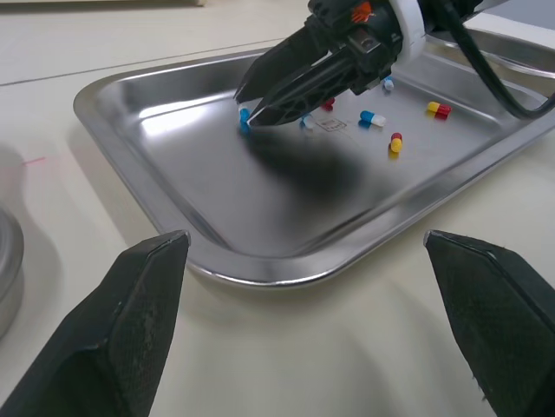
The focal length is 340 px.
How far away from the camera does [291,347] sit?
0.387 feet

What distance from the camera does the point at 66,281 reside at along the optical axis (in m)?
0.130

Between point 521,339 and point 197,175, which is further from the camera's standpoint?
point 197,175

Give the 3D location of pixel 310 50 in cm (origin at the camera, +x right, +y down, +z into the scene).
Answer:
(2.0, -10.3, 22.6)

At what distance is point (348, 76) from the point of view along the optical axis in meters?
0.205

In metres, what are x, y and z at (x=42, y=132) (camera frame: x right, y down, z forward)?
(-0.146, -0.046, 0.207)

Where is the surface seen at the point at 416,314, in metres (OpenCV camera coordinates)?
(0.053, 0.042, 0.134)

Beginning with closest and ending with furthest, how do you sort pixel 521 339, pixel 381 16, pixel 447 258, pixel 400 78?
pixel 521 339 < pixel 447 258 < pixel 381 16 < pixel 400 78

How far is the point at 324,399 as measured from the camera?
0.107 meters

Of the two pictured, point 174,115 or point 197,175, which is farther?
point 174,115

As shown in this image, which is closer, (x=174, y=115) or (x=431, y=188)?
(x=431, y=188)

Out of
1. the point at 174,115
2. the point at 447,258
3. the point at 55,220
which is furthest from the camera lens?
the point at 174,115

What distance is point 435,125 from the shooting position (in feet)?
0.875

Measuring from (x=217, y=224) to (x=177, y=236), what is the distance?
0.226ft

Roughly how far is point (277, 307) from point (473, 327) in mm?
69

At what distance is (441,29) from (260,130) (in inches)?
5.01

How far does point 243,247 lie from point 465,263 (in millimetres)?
93

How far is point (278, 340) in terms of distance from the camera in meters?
0.119

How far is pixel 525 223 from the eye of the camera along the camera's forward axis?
0.594ft

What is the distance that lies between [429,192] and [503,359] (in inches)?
4.02

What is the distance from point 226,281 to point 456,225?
0.125m

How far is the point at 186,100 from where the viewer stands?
0.857 ft

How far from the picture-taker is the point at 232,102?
26.8 centimetres
